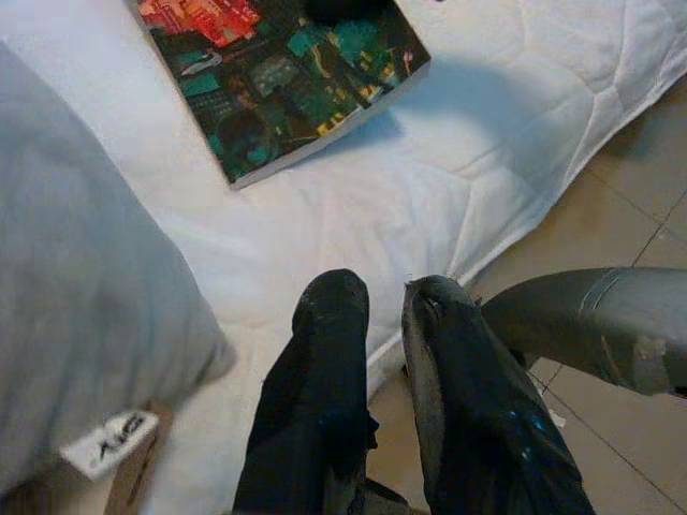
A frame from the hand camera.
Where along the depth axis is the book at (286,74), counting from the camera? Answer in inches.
Depth: 12.7 in.
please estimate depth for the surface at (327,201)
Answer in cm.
Looks like 30.3 cm.
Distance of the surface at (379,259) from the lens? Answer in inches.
12.4 in from the camera.
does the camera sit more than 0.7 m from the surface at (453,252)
No.
